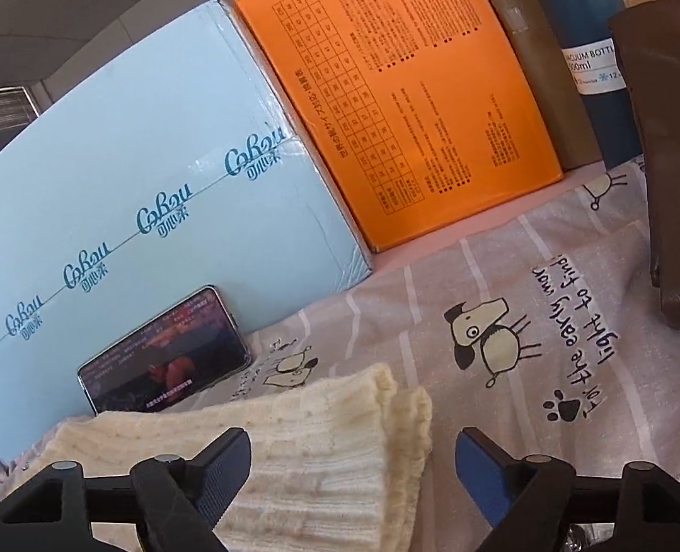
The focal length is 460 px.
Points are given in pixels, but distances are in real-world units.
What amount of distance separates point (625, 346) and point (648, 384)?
0.078 ft

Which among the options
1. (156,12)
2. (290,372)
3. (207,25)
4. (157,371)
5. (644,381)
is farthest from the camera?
(156,12)

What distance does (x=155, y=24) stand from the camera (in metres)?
3.486

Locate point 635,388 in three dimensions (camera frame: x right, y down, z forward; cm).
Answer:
(11.2, 4.0, 15.0)

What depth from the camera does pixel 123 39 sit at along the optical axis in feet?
11.557

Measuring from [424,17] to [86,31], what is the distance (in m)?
4.261

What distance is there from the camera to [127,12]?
343.8cm

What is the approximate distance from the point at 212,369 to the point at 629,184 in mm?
350

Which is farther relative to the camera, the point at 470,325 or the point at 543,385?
the point at 470,325

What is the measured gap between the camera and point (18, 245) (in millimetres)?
352

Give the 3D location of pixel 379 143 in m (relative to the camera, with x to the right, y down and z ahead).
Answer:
(0.035, -0.121, 0.415)

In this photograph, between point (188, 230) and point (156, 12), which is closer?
point (188, 230)

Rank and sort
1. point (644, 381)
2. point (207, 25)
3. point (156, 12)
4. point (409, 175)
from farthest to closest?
point (156, 12), point (409, 175), point (207, 25), point (644, 381)

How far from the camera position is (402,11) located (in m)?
0.360

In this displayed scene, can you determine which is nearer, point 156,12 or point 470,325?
point 470,325

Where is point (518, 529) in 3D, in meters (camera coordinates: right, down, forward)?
(0.028, 0.039, 0.062)

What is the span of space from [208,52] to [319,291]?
0.733 feet

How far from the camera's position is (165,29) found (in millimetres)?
326

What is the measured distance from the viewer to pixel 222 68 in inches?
13.54

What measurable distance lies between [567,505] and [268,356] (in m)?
0.307

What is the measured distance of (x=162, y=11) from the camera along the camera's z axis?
344.4 centimetres

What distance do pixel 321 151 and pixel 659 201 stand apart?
1.036 ft

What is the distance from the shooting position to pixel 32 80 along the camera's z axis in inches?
136.28
